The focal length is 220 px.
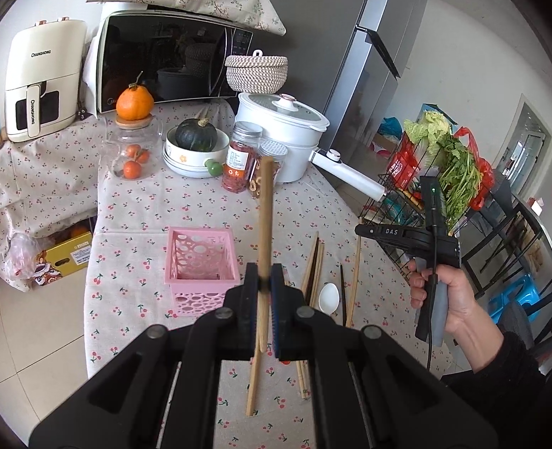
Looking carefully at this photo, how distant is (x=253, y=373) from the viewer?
226 mm

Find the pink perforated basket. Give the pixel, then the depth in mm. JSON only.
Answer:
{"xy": [201, 265], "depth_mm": 282}

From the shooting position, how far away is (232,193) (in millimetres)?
469

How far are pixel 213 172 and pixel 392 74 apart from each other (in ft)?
3.523

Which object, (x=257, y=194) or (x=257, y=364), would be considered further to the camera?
(x=257, y=194)

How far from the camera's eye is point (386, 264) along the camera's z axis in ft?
1.469

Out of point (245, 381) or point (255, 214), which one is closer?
point (245, 381)

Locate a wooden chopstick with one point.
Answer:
(265, 212)

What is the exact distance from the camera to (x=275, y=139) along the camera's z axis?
1.450 ft

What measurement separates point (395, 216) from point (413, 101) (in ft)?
8.130

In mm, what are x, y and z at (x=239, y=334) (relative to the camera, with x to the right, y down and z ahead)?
(-12, 39, 69)

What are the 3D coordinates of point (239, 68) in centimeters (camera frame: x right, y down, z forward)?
(-8.4, -38.0, 43.1)

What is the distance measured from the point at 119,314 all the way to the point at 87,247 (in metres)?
0.413

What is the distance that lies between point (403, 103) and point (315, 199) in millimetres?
2609

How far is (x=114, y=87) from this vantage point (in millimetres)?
317

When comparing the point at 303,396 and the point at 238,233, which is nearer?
the point at 303,396

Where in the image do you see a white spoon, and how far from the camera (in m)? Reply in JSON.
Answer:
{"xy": [328, 298], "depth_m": 0.341}

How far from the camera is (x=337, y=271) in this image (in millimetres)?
403

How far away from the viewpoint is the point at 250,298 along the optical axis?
85mm

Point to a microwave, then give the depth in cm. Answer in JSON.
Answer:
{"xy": [173, 59], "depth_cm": 39.0}

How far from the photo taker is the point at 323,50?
0.549m

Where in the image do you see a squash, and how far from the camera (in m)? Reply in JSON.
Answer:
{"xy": [197, 148], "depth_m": 0.427}

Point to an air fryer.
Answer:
(42, 80)
